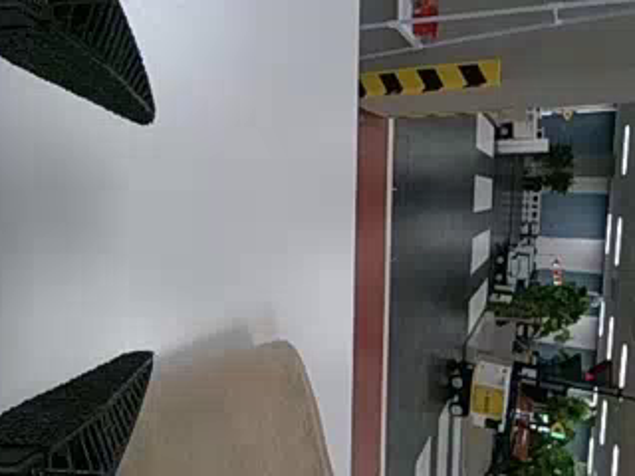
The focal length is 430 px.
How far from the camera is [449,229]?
4965 millimetres

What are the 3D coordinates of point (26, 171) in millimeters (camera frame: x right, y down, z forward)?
(-149, -34, 222)

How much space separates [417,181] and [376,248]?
109.4 centimetres

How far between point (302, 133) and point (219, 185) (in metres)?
0.129

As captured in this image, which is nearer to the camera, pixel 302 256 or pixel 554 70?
pixel 302 256

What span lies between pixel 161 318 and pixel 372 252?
2.650 meters

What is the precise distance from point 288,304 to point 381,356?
113.99 inches

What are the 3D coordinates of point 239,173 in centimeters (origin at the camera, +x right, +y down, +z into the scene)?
(-6.4, -5.3, 35.4)

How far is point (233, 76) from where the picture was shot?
341 millimetres

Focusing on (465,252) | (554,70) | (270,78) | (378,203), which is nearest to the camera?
(270,78)

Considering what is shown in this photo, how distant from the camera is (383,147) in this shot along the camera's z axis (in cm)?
295.7

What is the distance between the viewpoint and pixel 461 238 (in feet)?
18.447

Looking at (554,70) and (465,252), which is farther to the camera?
(465,252)

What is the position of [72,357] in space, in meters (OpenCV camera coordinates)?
(-0.139, 0.068, 0.246)

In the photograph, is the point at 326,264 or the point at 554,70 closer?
the point at 326,264

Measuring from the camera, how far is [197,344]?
1.078 feet

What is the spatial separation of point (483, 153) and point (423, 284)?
3625 mm

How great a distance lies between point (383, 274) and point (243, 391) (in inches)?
112.54

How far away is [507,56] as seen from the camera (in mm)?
1778

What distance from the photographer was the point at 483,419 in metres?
5.169

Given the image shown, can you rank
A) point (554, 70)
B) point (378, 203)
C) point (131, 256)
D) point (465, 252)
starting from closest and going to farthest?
point (131, 256) < point (554, 70) < point (378, 203) < point (465, 252)

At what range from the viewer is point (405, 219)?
138.11 inches

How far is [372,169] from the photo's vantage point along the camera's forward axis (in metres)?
2.796
